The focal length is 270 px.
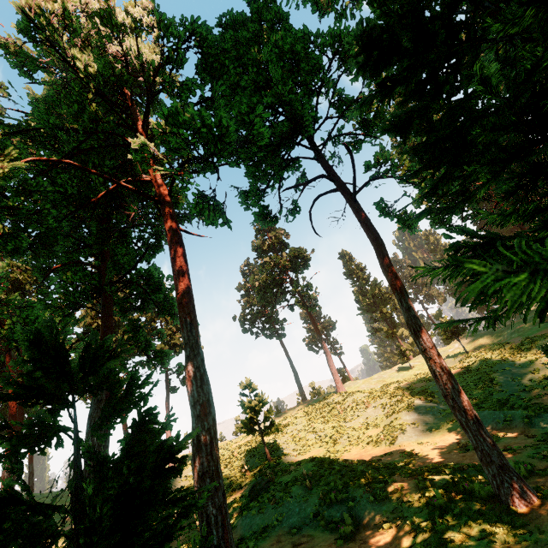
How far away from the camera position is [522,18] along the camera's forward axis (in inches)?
78.2

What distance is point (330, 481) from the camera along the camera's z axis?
40.2 ft

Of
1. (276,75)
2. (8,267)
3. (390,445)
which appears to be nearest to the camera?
(276,75)

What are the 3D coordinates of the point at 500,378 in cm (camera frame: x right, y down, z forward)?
(1715, 794, 2075)

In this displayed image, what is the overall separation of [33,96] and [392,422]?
2742cm

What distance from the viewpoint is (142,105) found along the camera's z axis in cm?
1814

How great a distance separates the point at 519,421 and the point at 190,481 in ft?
85.1

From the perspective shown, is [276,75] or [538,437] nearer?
[276,75]

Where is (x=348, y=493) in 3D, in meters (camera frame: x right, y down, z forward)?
(3.00, 8.89, 11.09)

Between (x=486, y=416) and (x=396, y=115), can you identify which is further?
(x=486, y=416)

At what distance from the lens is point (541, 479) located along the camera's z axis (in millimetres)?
8703

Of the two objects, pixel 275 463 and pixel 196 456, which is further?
pixel 275 463

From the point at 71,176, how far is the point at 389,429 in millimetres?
23445

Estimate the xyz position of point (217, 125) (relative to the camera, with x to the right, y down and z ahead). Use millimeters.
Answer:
(-1770, -4617, 8516)

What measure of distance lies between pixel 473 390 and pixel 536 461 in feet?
39.5

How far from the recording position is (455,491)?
28.9 feet

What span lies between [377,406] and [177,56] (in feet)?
91.5

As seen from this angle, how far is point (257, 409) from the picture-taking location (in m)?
21.5

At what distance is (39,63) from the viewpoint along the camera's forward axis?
10.3 m

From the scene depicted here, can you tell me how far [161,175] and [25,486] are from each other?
1179cm

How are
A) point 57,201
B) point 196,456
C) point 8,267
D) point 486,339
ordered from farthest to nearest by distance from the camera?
point 486,339
point 8,267
point 57,201
point 196,456

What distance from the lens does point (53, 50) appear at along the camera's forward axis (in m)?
11.2

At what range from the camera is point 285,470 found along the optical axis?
1551cm
